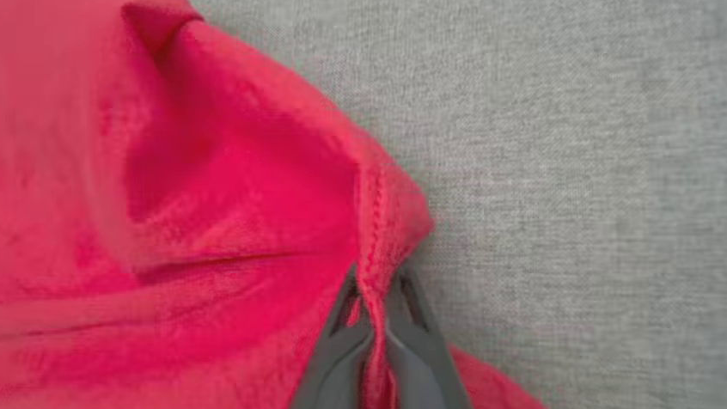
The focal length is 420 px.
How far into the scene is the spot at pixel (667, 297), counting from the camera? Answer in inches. 3.4 inches
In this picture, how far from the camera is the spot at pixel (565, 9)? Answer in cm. 11.2 centimetres
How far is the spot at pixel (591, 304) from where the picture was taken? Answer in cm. 9.3 centimetres
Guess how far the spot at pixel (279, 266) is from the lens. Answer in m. 0.123 metres
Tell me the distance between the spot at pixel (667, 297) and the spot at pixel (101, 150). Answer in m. 0.147 metres
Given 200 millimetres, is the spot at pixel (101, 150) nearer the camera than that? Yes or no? Yes
